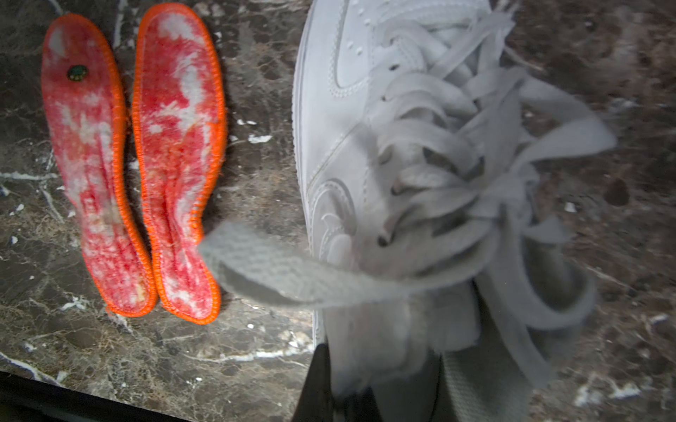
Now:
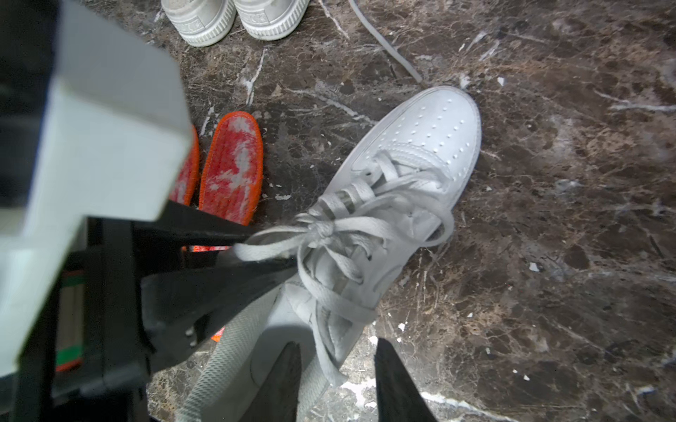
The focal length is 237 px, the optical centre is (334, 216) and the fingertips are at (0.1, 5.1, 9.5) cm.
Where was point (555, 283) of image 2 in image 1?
[590, 223]
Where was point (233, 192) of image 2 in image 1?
[186, 135]
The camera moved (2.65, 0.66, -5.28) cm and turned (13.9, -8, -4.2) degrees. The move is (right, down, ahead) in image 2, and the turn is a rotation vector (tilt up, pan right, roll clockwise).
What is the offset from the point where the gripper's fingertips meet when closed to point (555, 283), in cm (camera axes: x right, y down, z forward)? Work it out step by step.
In image 1: (590, 223)
Lens distortion: small
With the camera's turn undone = (590, 223) rotated by (-13.9, 8, 4.2) degrees = (689, 315)
Disparity in x = 689 - 555 = 134 px
Pixels from centre = 689 - 334 = 355 px
Depth = (focal length * move right - pixels from centre * move ahead) / disparity = (237 * 2.65 - 355 * (-5.28)) / 134 = (628.05 - (-1874.4)) / 134 = 2502.45 / 134 = 18.7 cm
Right of the camera: about 17.5 cm
Down from the camera: about 4.9 cm
Offset = (right, down, depth) - fingertips = (17.5, 4.9, 18.7) - (0.1, 5.1, 9.5) = (17.4, -0.2, 9.2) cm
If I closed now, would that point be between the fingertips? no
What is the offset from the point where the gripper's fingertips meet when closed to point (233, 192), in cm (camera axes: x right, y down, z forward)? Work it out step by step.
In image 1: (186, 135)
Lens distortion: small
With the camera's turn undone = (186, 135) rotated by (-13.9, 8, 4.2) degrees = (238, 191)
Disparity in x = 238 - 233 = 5 px, too small to triangulate
Estimated depth: about 26.1 cm
Right of the camera: about -11.2 cm
Down from the camera: about -2.5 cm
Offset = (right, down, depth) - fingertips = (-11.2, -2.5, 26.1) - (0.1, 5.1, 9.5) = (-11.3, -7.6, 16.6) cm
If I closed now, would that point be between the fingertips? no
